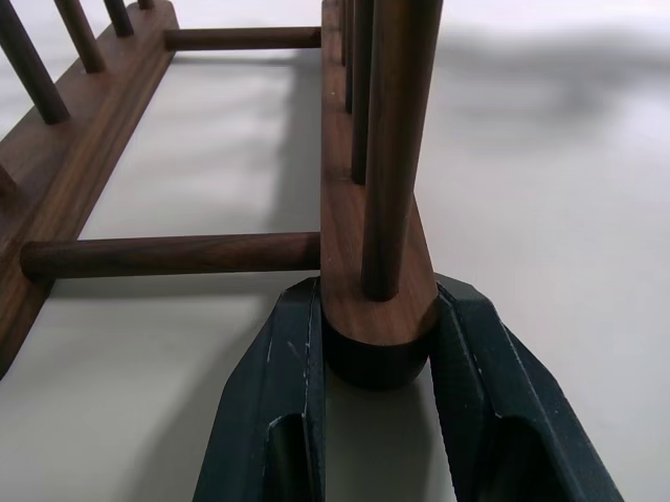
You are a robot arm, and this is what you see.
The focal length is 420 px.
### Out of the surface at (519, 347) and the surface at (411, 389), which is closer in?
The surface at (519, 347)

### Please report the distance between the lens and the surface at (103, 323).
11.4 centimetres

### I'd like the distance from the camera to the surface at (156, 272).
10.7 centimetres

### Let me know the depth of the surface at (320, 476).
6.6 centimetres

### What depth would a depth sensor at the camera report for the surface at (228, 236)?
11.1 centimetres

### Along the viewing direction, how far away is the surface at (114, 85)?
16.4 centimetres

